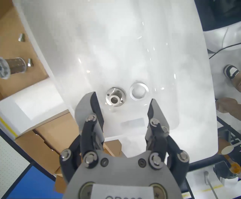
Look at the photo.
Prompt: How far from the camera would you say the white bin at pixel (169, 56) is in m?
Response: 0.204

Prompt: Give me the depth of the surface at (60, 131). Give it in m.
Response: 0.328

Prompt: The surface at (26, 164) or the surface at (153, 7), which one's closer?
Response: surface at (153, 7)

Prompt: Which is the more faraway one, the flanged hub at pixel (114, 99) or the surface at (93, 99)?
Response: flanged hub at pixel (114, 99)

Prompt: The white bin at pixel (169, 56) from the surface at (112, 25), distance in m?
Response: 0.146

